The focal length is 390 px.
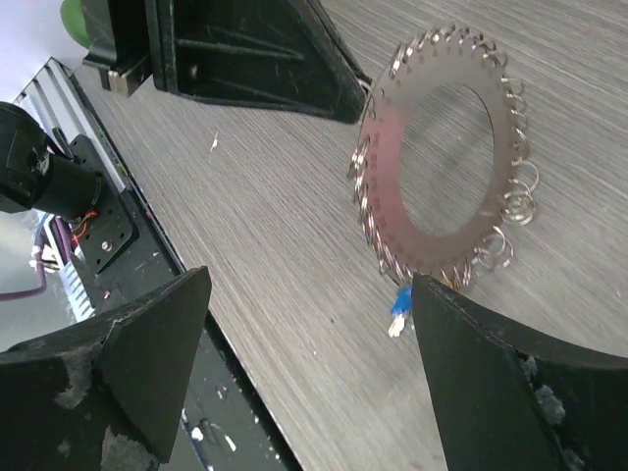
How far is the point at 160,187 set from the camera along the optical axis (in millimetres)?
415

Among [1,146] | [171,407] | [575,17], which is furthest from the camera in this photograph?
[1,146]

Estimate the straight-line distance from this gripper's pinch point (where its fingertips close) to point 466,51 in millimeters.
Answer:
141

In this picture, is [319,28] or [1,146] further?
[1,146]

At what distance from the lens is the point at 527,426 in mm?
69

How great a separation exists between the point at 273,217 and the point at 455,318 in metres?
0.25

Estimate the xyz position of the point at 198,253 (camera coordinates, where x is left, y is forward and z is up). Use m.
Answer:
(0.112, 0.367, -0.018)

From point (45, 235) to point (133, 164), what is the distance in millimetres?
156

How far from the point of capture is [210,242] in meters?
0.36

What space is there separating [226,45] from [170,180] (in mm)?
294

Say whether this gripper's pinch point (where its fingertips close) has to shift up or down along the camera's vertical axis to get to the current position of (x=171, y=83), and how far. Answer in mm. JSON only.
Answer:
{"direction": "up", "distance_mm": 78}

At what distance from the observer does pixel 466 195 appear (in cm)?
27.7

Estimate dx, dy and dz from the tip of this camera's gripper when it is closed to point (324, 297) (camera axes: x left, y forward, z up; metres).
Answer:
(-0.010, 0.152, -0.031)

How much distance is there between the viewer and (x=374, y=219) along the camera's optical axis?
193 millimetres

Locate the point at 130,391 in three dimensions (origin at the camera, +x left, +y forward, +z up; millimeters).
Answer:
(43, 89, -36)

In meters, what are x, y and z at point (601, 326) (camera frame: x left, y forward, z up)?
(-0.168, 0.224, -0.054)

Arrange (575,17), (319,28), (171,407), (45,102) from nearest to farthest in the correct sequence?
(171,407), (319,28), (575,17), (45,102)

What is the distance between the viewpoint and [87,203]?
42.8cm

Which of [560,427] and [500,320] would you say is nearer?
[560,427]

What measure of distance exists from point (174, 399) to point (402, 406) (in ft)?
0.61

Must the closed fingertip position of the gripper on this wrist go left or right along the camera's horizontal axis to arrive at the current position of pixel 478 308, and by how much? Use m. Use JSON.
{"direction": "right", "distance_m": 0.047}

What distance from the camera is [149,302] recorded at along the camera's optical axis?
0.348ft

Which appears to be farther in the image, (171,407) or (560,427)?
(171,407)

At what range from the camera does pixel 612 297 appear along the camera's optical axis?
225 millimetres

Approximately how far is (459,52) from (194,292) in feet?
0.55

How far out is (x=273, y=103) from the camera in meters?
0.16

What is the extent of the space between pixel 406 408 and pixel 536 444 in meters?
0.20
